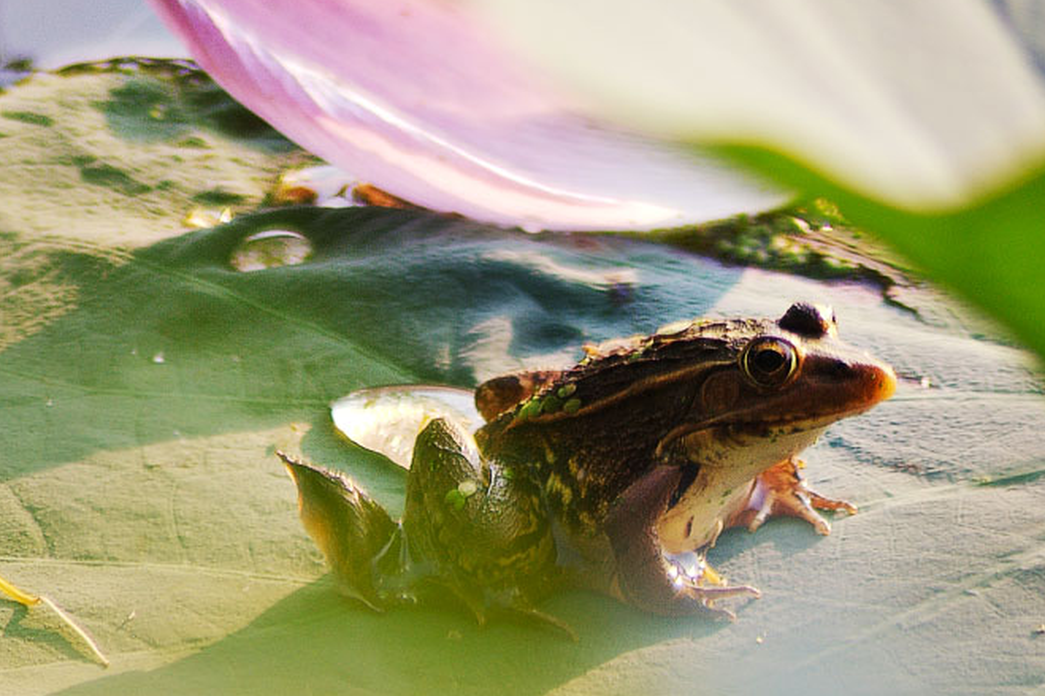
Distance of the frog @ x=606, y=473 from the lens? around 6.7 inches
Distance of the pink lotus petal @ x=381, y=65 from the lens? around 5.3 inches
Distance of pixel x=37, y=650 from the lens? around 5.9 inches
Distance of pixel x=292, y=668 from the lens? around 5.8 inches
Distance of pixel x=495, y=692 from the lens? around 5.7 inches
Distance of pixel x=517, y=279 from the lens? around 7.5 inches
